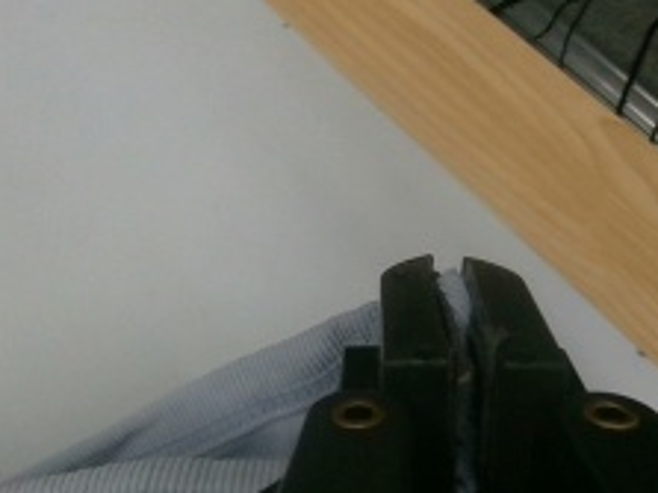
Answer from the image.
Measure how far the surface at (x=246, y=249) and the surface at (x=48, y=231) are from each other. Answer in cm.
Close to 7.0 cm.
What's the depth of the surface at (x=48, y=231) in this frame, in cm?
The camera is 23.7 cm from the surface at (x=48, y=231).
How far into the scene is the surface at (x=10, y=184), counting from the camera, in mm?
Close to 247 mm.
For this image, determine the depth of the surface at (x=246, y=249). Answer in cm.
The camera is 23.4 cm from the surface at (x=246, y=249).
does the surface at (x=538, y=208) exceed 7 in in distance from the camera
Yes
